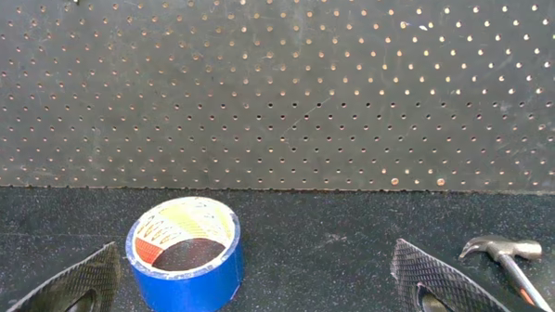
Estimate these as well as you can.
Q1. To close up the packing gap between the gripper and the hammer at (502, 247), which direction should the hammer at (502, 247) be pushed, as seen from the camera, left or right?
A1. left

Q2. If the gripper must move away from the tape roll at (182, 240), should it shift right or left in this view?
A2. right

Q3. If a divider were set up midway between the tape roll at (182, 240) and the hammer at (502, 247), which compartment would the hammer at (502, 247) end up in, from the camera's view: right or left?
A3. right

